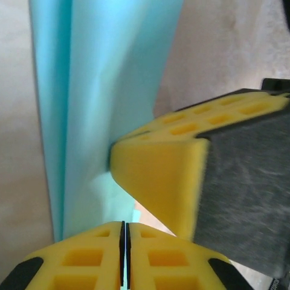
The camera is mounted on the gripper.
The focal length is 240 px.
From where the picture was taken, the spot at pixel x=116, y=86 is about 9 cm away.
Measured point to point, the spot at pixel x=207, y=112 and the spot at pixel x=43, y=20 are 6 cm apart.
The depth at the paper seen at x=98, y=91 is 8 cm.
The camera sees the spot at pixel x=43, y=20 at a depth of 7 cm.
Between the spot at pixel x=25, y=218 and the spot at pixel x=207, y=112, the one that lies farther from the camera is the spot at pixel x=207, y=112.
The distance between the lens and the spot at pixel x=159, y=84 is 12 cm.
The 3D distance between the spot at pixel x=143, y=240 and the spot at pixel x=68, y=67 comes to 6 cm.
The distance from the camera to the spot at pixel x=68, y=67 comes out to 8 cm.
